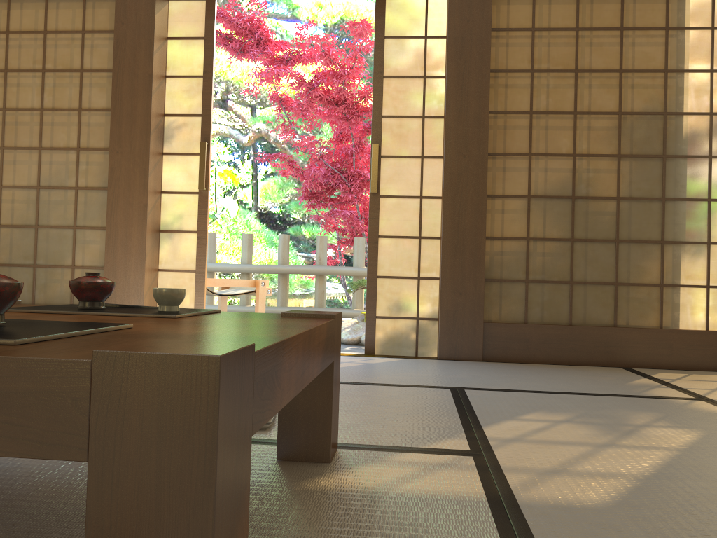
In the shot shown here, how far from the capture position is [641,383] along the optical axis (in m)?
2.90

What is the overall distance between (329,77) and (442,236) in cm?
337

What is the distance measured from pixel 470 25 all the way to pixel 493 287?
154cm

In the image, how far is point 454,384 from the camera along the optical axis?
2.68m

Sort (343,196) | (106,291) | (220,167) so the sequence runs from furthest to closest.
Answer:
(220,167) → (343,196) → (106,291)

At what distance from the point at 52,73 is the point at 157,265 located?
1393 mm

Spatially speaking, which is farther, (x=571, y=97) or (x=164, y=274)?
(x=164, y=274)

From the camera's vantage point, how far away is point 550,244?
12.0 ft

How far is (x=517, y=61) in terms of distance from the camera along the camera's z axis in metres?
3.71

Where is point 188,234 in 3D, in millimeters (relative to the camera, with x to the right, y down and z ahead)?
(-1086, -222, 3973)

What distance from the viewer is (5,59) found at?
13.1 ft

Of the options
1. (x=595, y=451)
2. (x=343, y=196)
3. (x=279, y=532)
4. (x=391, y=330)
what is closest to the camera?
(x=279, y=532)

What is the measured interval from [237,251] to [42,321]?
9000 mm

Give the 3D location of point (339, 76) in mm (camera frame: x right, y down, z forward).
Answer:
(-182, -1895, 6101)

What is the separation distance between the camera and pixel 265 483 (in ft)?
4.26

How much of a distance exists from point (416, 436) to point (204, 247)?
2.56 meters

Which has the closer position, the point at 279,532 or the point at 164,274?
the point at 279,532

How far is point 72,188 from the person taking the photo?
393cm

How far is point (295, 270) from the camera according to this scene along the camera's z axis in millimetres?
6405

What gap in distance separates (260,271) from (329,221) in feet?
3.78

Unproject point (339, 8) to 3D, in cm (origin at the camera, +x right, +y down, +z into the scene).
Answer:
(-30, -426, 1016)

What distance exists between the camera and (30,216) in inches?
156

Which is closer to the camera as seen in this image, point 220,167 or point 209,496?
point 209,496
